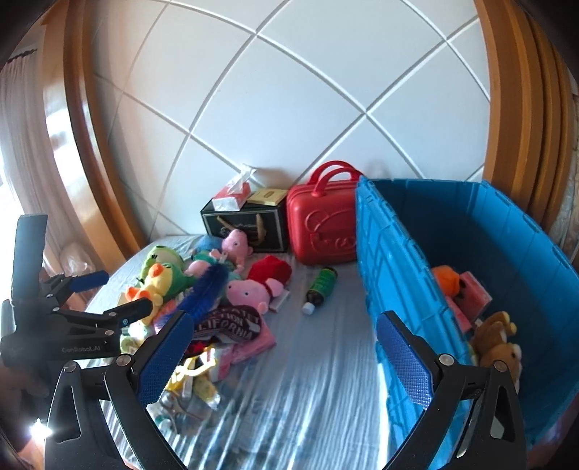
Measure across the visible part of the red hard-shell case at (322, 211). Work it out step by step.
Physical size ≈ 30.1 cm
Endpoints: (319, 264), (325, 162)
Apparent size = sqrt((325 - 319)^2 + (264 - 162)^2) = 102 px
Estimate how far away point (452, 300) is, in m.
0.480
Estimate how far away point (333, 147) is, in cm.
64.9
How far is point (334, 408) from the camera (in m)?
0.352
